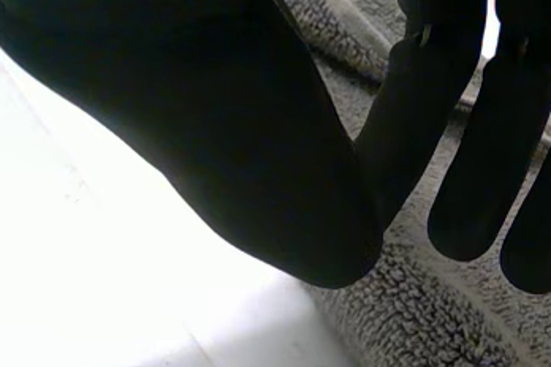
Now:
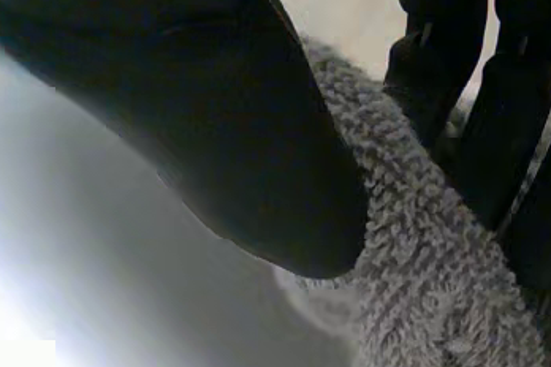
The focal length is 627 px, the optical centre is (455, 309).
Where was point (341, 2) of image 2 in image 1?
out of view
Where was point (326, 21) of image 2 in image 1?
out of view
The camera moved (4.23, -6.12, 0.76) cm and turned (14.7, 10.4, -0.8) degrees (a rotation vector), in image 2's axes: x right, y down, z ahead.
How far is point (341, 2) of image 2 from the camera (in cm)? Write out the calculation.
Same point in image 1: out of view, so can't triangulate
Depth by eye ≈ 74.4 cm
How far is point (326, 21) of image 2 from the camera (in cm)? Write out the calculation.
Same point in image 1: out of view, so can't triangulate
Depth by eye ≈ 75.4 cm
